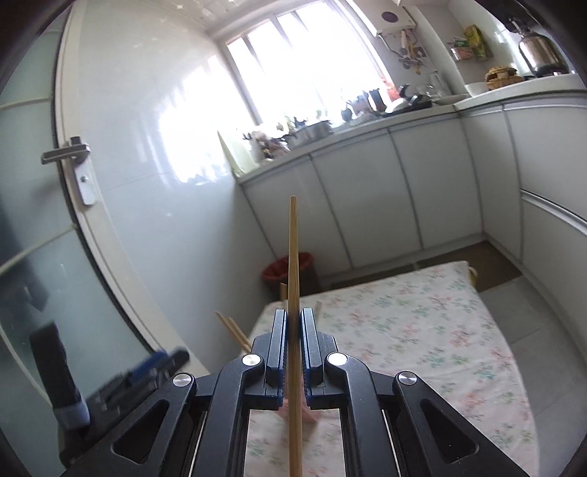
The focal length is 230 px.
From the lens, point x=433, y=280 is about 50.3 centimetres away.
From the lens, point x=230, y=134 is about 113.0 centimetres away.
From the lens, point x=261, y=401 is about 6.4 centimetres away.
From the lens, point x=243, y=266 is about 98.9 centimetres away.
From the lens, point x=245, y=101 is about 148.2 centimetres away.
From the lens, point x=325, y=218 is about 111.7 centimetres away.
